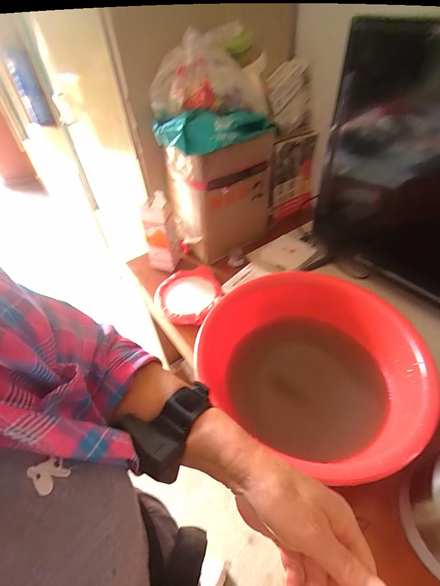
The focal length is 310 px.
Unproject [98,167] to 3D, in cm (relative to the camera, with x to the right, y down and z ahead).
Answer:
(-52.6, -54.8, 132.6)

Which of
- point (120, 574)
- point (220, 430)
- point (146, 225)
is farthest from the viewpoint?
point (146, 225)

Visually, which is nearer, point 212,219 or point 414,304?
point 414,304

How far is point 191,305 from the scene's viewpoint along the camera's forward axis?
0.732m

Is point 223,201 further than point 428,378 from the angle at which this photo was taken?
Yes

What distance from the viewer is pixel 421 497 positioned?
1.378 feet

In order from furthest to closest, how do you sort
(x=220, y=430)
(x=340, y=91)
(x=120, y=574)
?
(x=340, y=91)
(x=220, y=430)
(x=120, y=574)

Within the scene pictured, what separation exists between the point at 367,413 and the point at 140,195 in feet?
3.795

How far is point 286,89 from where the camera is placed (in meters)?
0.727

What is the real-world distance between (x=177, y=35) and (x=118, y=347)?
25.19 inches

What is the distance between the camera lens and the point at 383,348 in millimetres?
536

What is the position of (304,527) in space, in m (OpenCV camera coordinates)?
(0.061, 0.169, 0.220)

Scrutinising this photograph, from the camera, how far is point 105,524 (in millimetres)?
192

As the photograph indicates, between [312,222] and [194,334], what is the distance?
462 mm

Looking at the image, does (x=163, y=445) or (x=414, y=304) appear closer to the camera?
(x=163, y=445)

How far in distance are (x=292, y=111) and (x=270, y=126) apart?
0.126 metres

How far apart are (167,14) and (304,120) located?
391 mm

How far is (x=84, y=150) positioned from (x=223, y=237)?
3.000ft

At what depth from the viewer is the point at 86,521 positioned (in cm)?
18.4

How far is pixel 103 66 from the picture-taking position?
65.5cm

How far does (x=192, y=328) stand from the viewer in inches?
26.49

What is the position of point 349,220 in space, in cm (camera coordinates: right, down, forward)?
(35.9, -20.2, 84.7)

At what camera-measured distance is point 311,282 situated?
59.4 cm
